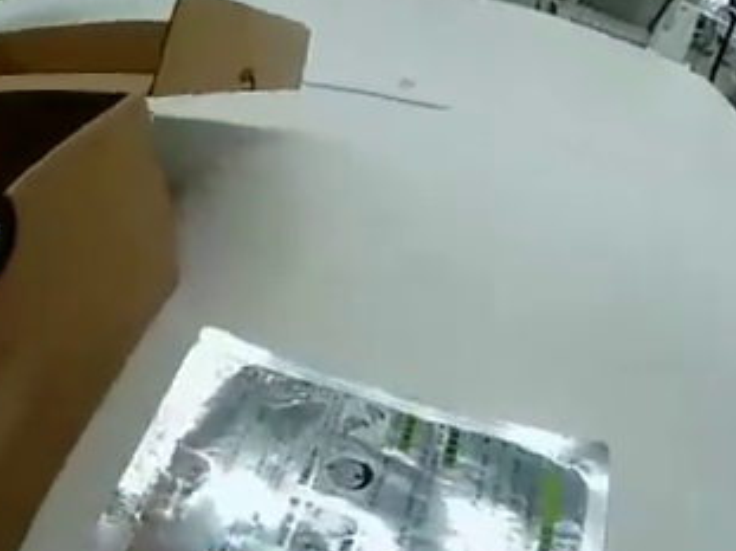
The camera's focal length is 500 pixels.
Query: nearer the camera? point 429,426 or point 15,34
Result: point 429,426
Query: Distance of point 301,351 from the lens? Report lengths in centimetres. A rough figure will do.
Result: 18
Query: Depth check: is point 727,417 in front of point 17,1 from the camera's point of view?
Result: Yes.
